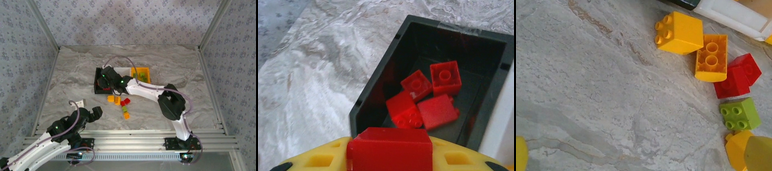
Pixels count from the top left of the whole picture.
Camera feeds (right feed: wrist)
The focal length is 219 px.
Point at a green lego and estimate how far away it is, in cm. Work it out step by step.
Position in the image: (739, 114)
Edges: (723, 120), (756, 111)
Size in the image = sqrt((756 - 723)^2 + (120 - 111)^2) = 34 px
Actual size ≈ 3.6 cm
Distance from the camera = focal length * actual size / size in the image = 219 * 3.6 / 34 = 23.2 cm
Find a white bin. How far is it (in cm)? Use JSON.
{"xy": [741, 22], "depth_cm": 26.5}
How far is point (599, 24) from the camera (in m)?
0.215
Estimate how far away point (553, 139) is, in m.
0.172
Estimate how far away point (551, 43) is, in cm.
18.9
